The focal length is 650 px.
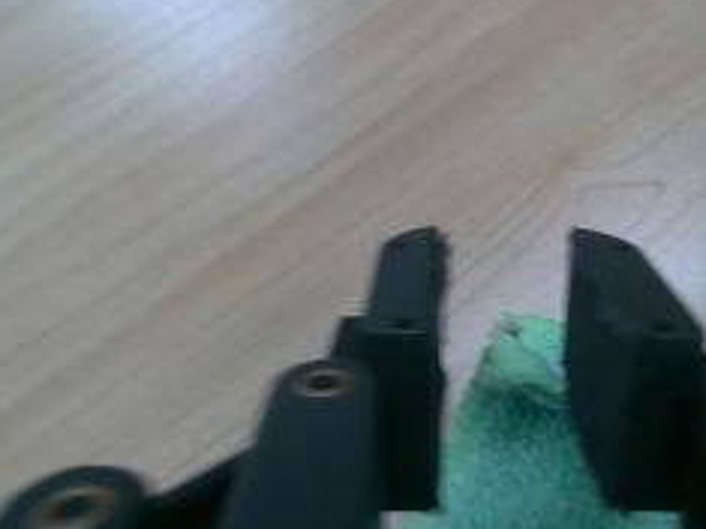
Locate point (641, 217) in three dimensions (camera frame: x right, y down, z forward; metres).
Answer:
(0.066, -0.011, 0.141)

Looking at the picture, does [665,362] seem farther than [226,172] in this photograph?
No

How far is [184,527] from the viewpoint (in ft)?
0.229

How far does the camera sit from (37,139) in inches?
7.18

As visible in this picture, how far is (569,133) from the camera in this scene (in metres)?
0.156

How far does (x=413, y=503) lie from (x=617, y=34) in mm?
141

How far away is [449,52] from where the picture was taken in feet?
0.575

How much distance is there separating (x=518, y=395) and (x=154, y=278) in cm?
8.7

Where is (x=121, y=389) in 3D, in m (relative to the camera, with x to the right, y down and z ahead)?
(-0.047, 0.026, 0.144)

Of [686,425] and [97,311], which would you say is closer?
[686,425]

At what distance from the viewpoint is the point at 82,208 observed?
0.169 metres

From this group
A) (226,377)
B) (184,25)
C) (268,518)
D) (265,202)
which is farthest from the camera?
(184,25)

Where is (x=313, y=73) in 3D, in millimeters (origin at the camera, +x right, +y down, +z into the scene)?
(-9, -50, 179)

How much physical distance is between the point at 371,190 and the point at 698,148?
0.080 meters

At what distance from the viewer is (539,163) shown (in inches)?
6.03

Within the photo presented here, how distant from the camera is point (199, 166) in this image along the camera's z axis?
170mm

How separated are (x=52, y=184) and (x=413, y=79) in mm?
93

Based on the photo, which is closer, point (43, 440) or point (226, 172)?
point (43, 440)

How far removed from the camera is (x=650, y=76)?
16.0cm

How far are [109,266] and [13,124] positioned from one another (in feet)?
0.182

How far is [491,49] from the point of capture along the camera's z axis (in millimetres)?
173

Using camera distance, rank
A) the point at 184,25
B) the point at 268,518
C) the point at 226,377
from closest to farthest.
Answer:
the point at 268,518 → the point at 226,377 → the point at 184,25
